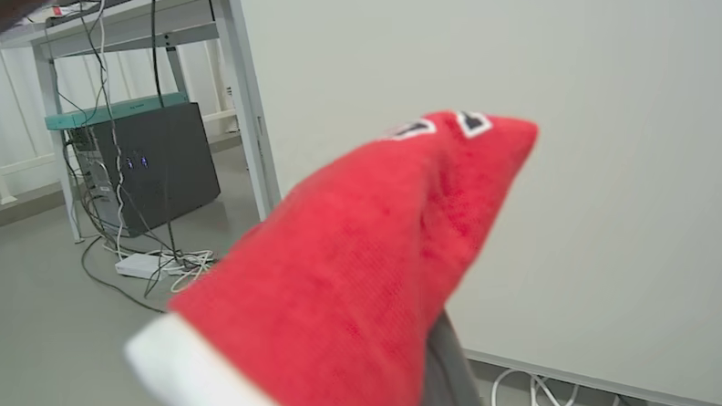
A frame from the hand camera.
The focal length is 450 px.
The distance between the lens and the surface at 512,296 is 0.71 metres.
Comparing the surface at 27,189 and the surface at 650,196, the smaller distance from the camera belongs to the surface at 650,196.
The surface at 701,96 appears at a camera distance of 0.49 metres.
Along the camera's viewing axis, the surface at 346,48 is 0.72 metres out.
